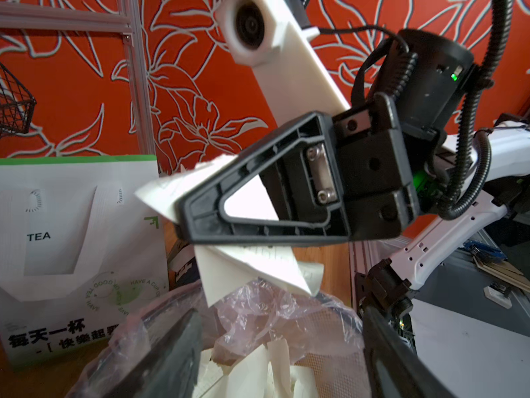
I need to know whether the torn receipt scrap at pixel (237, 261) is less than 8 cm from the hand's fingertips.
yep
